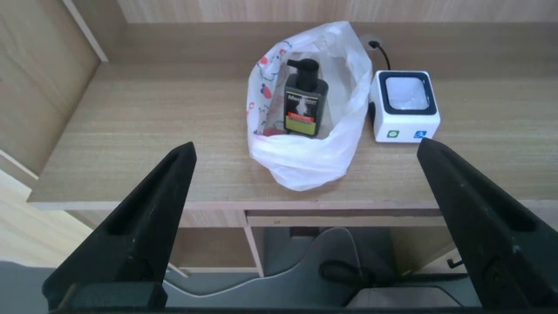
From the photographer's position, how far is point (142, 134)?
0.485 meters

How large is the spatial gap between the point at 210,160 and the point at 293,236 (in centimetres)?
71.1

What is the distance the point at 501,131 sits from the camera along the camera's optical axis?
50.0 cm

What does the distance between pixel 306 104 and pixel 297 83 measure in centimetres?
3.3

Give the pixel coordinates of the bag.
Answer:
(304, 131)

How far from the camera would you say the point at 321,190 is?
1.409 ft

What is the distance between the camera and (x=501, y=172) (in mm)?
453

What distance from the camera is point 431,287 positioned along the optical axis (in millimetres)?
1034

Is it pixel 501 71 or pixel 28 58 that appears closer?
pixel 28 58

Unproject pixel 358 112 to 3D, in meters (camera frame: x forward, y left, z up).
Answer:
(0.453, -0.125, 0.081)

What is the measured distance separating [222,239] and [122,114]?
0.581 m

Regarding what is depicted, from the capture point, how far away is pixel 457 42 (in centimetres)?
63.8

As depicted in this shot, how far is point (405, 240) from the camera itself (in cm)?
97.2

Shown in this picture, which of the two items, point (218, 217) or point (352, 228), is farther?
point (352, 228)

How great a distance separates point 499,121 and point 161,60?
0.655m

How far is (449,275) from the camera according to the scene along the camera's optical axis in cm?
101.5

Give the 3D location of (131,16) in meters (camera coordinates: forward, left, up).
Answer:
(0.647, 0.336, 0.335)
